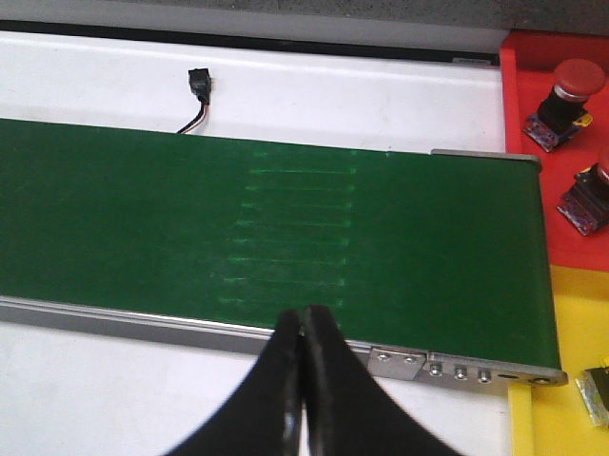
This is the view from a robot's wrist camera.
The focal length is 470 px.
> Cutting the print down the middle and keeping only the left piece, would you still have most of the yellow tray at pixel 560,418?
No
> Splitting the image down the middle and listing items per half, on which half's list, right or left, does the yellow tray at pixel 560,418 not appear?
Left
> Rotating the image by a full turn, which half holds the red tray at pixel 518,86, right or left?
Right
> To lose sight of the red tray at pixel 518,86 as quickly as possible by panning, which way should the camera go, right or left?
Left
